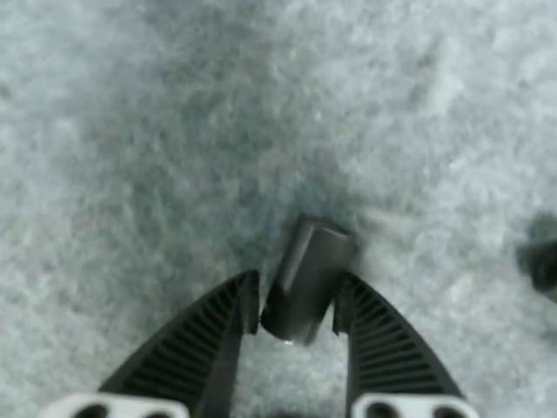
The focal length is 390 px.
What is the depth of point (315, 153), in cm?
11.7
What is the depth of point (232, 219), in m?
0.122
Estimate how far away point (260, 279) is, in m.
0.122
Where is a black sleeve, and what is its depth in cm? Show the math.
Pixel: (306, 274)
Edge pixels: (284, 339), (331, 223)
Span in the image = sqrt((331 - 284)**2 + (339 - 223)**2) = 125 px
Real span ~ 3.6 cm
Distance from the camera = focal length * real span / span in the image = 390 * 3.6 / 125 = 11.2 cm
